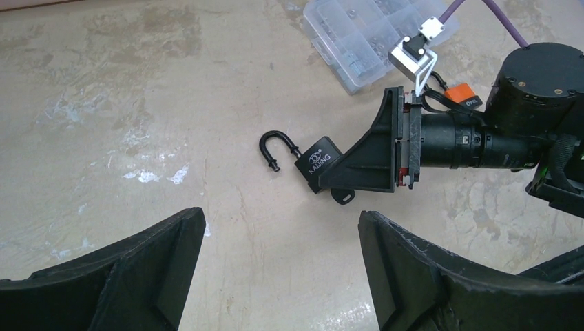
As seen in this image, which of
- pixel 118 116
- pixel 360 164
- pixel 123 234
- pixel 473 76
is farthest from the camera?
pixel 473 76

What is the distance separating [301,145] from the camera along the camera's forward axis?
1.277 ft

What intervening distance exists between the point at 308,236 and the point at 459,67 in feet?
1.20

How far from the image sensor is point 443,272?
0.07m

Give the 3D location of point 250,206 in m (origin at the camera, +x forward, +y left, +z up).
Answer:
(0.358, 0.056, -0.046)

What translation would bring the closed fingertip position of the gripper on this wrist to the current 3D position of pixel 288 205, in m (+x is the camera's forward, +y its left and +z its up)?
(0.218, 0.002, -0.022)

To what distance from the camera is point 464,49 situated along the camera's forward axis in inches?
19.02

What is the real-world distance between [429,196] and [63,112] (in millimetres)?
473

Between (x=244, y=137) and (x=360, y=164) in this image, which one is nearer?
(x=360, y=164)

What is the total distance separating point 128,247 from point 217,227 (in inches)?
10.28

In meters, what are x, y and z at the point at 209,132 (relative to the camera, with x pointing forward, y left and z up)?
(0.370, 0.110, 0.044)

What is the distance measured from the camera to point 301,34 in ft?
1.42

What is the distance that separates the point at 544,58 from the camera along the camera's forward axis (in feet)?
0.72

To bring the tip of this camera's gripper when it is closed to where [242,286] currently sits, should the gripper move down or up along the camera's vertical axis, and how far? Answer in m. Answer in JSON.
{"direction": "down", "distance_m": 0.110}

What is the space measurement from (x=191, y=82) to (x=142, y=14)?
11.8 cm

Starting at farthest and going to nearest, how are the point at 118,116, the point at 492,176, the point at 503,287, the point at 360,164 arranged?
the point at 492,176 → the point at 118,116 → the point at 360,164 → the point at 503,287

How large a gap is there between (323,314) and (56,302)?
1.081 feet

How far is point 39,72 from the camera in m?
0.35

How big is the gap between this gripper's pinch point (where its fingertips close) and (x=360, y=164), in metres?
0.17

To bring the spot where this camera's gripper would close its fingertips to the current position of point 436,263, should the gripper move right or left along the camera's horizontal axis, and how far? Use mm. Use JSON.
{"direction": "right", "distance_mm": 47}

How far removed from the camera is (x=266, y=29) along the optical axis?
42.3 centimetres

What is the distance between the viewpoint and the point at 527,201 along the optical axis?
43.2cm

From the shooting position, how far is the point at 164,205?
340 mm

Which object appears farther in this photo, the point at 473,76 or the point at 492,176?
the point at 473,76

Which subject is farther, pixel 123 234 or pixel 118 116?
pixel 118 116

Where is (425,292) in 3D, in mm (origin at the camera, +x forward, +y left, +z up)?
(76, -34, -32)

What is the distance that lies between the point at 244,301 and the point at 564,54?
36.7 centimetres
